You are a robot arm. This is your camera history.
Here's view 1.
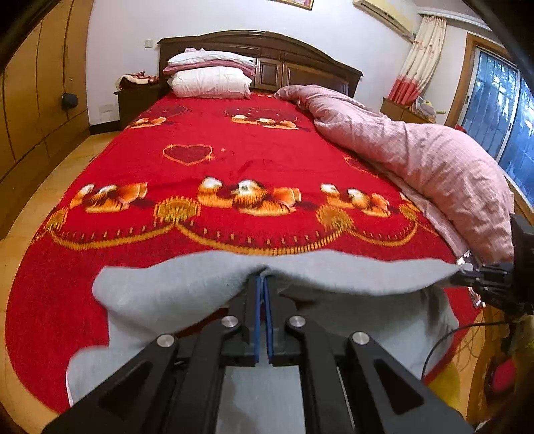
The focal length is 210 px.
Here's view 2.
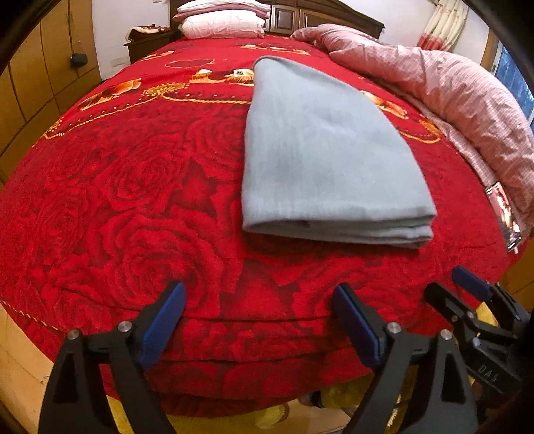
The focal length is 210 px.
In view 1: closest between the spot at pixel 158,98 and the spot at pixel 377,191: spot at pixel 377,191
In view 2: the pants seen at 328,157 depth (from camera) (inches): 4.7
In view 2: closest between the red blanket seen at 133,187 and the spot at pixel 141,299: spot at pixel 141,299
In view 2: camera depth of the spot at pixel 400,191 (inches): 4.7
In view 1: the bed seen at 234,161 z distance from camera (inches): 19.8
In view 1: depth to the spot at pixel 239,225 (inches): 13.3
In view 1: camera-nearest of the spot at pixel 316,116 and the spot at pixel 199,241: spot at pixel 199,241
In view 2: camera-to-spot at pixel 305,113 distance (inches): 5.2
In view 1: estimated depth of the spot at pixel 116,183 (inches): 14.5
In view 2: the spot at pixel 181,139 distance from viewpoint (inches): 6.6
